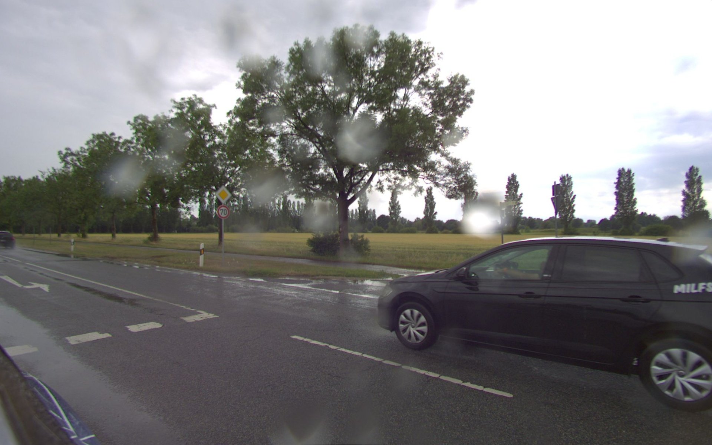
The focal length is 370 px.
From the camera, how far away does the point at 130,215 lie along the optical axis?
145 ft

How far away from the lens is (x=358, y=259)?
2011cm

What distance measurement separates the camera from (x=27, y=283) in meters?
10.5

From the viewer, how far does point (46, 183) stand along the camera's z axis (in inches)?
2530

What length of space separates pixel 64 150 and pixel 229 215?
2786 centimetres

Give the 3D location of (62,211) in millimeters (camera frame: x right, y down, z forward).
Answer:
(-43393, -1427, 55779)

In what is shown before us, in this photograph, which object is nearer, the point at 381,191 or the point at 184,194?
the point at 381,191

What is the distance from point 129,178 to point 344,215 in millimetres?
25910

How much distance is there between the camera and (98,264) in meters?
17.7

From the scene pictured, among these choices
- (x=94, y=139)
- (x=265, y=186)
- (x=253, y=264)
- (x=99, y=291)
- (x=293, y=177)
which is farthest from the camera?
(x=94, y=139)

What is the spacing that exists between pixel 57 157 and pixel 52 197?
26.0 m

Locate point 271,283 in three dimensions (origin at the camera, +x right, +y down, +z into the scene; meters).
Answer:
(-2.41, 1.85, 11.29)

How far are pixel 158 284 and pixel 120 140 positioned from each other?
3622 cm

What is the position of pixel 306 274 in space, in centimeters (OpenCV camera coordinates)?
(-157, 184, 1304)

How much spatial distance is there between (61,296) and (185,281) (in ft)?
11.4

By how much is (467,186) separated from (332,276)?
936 centimetres

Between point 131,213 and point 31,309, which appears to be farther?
point 131,213

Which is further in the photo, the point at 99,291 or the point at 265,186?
the point at 265,186

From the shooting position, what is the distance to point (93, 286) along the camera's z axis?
10182mm

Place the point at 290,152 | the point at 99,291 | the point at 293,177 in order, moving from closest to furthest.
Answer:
the point at 99,291, the point at 290,152, the point at 293,177

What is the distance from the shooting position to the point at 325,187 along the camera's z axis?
67.2 ft

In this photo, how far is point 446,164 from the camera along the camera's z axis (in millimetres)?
19787

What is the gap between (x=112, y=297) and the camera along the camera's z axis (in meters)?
8.49
